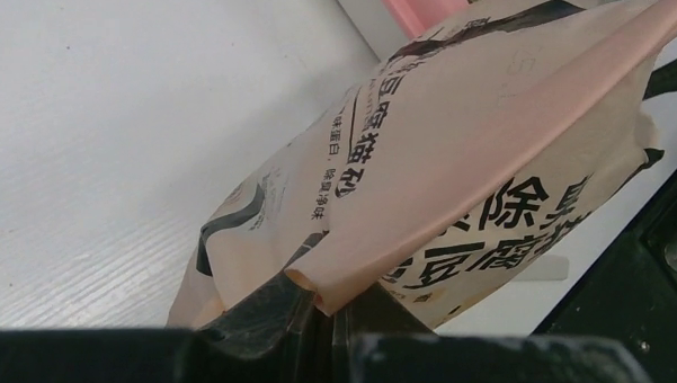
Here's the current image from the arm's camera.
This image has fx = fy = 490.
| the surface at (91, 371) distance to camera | 3.2 centimeters. |
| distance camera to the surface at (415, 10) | 34.2 centimeters. |
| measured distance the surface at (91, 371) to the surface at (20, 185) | 31.9 centimeters. |
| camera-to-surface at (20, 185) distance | 29.8 centimeters. |
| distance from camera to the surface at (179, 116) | 34.7 centimeters. |
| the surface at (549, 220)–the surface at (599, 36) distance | 4.9 centimeters. |
